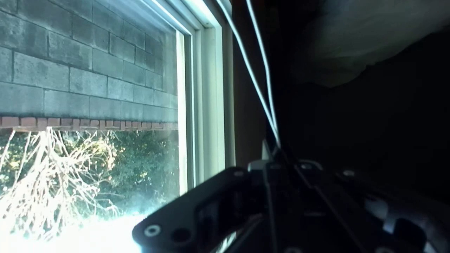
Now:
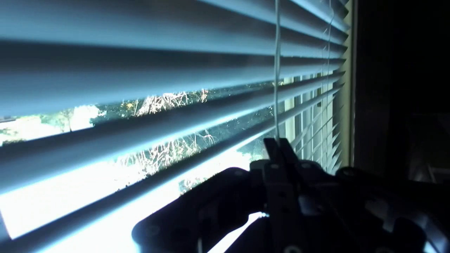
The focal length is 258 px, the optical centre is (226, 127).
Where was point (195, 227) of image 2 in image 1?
on the gripper
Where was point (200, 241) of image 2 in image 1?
on the gripper
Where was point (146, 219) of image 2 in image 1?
on the gripper
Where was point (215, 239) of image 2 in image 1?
on the gripper
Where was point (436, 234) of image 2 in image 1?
on the gripper
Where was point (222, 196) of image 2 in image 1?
on the gripper
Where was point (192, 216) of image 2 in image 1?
on the gripper
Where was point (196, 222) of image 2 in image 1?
on the gripper
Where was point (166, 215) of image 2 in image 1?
on the gripper
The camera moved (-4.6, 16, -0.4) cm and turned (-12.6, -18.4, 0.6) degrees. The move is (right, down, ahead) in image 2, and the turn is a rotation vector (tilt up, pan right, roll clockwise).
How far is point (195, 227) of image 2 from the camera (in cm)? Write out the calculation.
Same point in image 1: it moves with the camera, so can't triangulate
Depth: about 8.9 cm
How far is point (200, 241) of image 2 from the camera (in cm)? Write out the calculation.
Same point in image 1: it moves with the camera, so can't triangulate
Depth: about 9.2 cm
